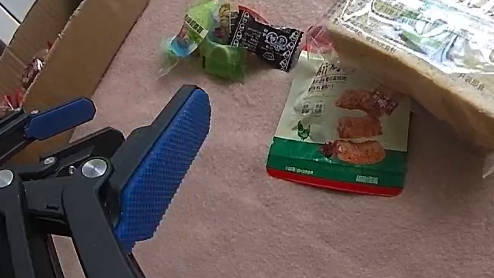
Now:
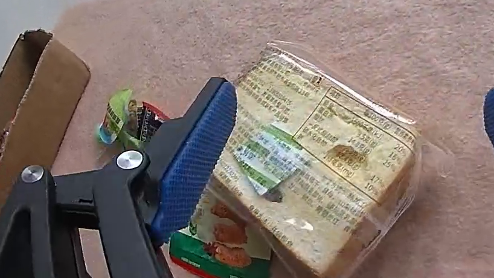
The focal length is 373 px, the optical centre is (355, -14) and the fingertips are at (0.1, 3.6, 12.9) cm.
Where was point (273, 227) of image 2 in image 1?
[449, 83]
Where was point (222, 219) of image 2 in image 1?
[351, 110]
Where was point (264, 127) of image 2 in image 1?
out of view
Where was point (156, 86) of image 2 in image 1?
out of view
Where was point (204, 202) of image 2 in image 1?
[327, 96]
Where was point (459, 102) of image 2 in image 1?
out of view
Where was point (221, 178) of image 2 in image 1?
[378, 46]
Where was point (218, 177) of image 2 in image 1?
[373, 46]
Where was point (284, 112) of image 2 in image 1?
out of view
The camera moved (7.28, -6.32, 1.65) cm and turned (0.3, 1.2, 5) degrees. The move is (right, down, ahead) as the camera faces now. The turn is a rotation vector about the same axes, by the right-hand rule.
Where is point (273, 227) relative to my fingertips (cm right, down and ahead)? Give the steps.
Match in image 1: (449, 83)
Lens distortion: too large to triangulate
Depth by eye ≈ 12.9 cm
Right of the camera ≈ -3.4 cm
Down from the camera ≈ 10.1 cm
Offset = (right, down, depth) - fingertips = (-3.4, 10.1, 12.9) - (0.1, 3.6, 12.9) = (-3.5, 6.5, 0.0) cm
Is that point where the fingertips would close? no
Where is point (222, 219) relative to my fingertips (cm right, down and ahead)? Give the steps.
Match in image 1: (351, 110)
Lens distortion: too large to triangulate
Depth by eye ≈ 16.7 cm
Right of the camera ≈ -7.4 cm
Down from the camera ≈ 12.9 cm
Offset = (right, down, depth) - fingertips = (-7.4, 12.9, 16.7) - (0.1, 3.6, 12.9) = (-7.5, 9.3, 3.8) cm
Is that point where the fingertips would close? no
